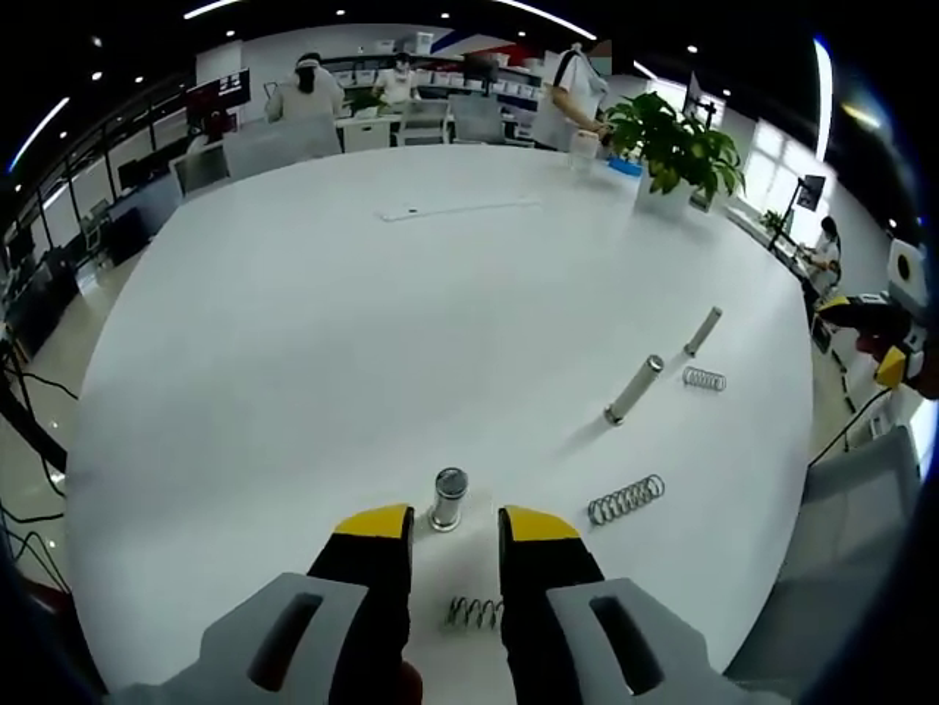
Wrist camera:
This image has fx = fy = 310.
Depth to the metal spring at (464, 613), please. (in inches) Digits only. 4.4
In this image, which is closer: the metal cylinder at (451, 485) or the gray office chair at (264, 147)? metal cylinder
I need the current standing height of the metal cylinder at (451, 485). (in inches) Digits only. 2.3
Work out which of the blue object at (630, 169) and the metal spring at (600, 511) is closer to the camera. metal spring
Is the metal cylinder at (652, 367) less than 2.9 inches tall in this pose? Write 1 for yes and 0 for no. 1
